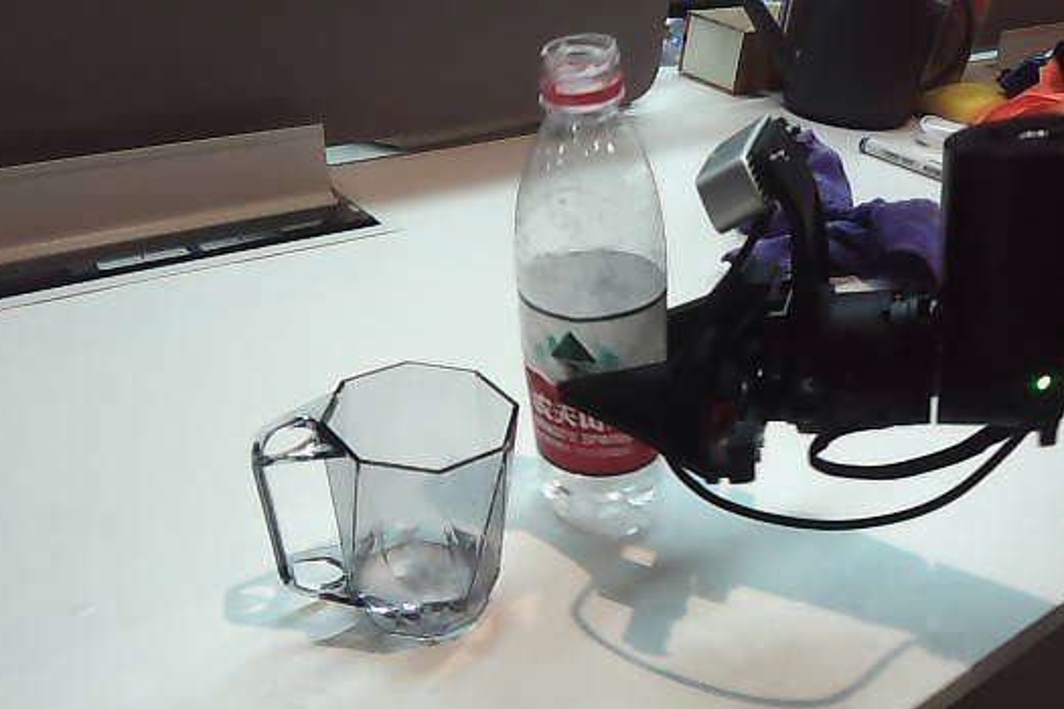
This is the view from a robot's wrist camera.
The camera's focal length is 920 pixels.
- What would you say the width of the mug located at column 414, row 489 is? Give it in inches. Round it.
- It measures about 4in.
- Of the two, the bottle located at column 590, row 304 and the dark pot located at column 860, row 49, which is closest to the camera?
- The bottle.
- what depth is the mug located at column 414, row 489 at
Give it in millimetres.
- Estimated at 348mm.
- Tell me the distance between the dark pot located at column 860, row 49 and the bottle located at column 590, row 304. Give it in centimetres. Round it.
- Approximately 82cm.
